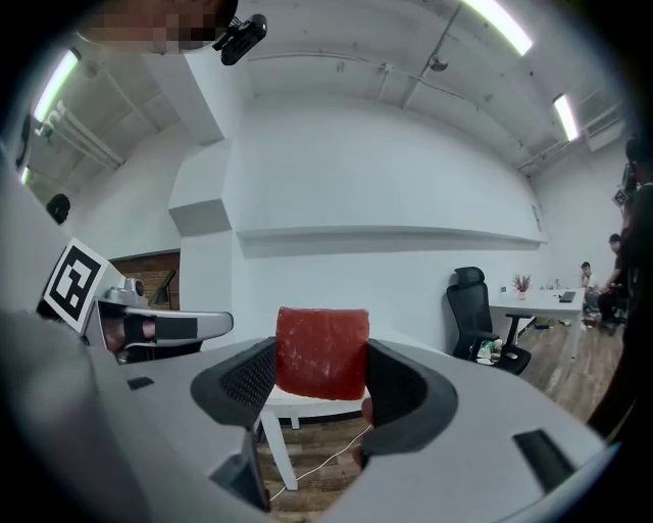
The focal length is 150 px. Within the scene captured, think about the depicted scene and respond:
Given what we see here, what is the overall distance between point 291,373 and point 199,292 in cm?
98.4

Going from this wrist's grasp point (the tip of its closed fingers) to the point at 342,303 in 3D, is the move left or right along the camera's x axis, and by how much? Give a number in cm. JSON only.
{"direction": "right", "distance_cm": 11.3}

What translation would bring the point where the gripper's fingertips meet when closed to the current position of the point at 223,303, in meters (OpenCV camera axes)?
(-0.563, 0.178, 0.648)

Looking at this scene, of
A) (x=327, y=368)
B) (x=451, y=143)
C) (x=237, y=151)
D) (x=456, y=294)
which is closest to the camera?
(x=327, y=368)

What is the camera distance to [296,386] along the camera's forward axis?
0.282 feet

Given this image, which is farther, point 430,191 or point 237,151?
point 430,191

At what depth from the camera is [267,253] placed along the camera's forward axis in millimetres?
997

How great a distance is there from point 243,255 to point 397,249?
3.560 feet

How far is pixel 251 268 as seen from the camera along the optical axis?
976 mm

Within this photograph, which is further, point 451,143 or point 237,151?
point 451,143

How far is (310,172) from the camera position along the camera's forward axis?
944mm

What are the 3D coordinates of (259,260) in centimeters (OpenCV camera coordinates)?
(-44.6, -1.0, 98.7)

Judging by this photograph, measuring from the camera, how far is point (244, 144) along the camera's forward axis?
938 mm

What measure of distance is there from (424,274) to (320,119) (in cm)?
154.6

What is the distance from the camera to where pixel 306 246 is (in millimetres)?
1025

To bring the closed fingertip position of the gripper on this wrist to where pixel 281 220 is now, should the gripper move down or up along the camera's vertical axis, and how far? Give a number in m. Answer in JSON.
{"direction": "up", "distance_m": 0.304}

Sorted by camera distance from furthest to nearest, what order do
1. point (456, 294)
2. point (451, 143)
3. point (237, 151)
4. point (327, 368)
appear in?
point (451, 143)
point (456, 294)
point (237, 151)
point (327, 368)

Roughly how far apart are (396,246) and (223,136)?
142.7 centimetres

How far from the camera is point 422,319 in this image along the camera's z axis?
40.67 inches

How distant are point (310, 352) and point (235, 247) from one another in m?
0.94

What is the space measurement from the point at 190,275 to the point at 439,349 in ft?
6.21

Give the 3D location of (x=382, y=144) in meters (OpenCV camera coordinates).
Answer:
(0.457, -0.966, 1.045)

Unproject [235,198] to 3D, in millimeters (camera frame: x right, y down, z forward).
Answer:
(-570, -400, 846)

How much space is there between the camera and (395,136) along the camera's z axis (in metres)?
1.08

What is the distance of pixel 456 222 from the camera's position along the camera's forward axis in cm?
100.5

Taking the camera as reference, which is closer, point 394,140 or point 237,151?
point 237,151

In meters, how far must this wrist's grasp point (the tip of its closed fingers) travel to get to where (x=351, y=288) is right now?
0.94
